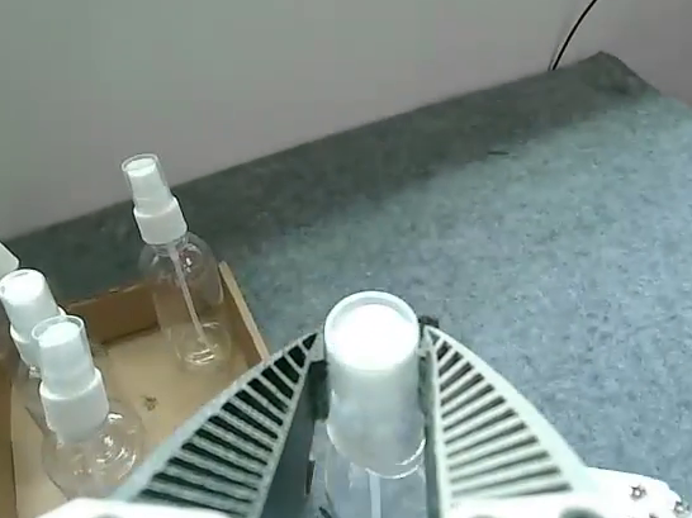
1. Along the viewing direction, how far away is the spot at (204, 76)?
17.2 inches
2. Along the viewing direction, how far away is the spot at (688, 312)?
16.2 inches
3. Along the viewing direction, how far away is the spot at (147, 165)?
10.8 inches
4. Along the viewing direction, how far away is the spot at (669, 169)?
20.7 inches
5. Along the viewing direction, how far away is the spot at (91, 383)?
8.5 inches
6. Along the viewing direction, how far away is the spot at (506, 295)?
16.4 inches
